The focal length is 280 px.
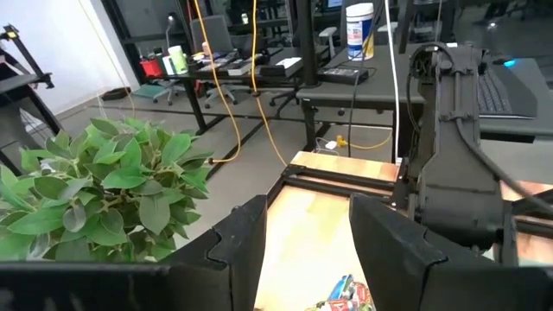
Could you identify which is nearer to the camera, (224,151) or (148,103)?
(224,151)

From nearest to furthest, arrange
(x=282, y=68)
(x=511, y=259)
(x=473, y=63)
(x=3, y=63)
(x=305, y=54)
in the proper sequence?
(x=511, y=259)
(x=473, y=63)
(x=305, y=54)
(x=282, y=68)
(x=3, y=63)

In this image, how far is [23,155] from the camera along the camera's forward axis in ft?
1.037

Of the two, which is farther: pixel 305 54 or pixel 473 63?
pixel 305 54

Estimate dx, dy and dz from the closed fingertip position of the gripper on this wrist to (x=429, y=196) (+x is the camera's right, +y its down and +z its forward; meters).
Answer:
(0.138, 0.019, 0.166)

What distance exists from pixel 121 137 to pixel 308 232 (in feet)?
1.683

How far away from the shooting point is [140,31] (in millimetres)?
5137

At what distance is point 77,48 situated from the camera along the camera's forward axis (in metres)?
4.752

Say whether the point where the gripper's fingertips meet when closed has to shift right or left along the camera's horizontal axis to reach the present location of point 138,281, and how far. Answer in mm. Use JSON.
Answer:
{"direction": "left", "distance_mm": 28}

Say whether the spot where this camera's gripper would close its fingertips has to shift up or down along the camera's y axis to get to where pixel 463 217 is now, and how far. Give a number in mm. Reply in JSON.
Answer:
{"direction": "down", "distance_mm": 35}

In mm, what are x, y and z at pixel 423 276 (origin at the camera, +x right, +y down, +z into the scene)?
(31, 25, 60)

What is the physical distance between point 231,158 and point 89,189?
9.268ft

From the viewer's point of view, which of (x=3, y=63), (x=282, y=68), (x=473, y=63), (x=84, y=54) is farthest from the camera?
(x=84, y=54)

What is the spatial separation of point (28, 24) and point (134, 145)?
5.629 metres

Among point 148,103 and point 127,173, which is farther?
point 148,103

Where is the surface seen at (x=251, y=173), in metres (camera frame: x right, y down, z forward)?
(-0.268, 0.145, 2.754)

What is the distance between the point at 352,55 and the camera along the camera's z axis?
1278 millimetres

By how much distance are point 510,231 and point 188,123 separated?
4.317m

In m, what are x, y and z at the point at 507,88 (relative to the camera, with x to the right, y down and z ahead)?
(0.791, -0.242, 0.957)

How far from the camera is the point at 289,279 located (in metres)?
0.597

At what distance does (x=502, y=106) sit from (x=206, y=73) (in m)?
2.268

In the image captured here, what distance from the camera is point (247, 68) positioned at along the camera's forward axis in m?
2.340

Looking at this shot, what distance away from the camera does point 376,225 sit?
0.081 metres

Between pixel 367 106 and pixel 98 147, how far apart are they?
33.74 inches

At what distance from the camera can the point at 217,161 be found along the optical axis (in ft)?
10.053

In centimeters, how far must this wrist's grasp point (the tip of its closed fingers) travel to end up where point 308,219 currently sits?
64.2

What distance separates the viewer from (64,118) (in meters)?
4.800
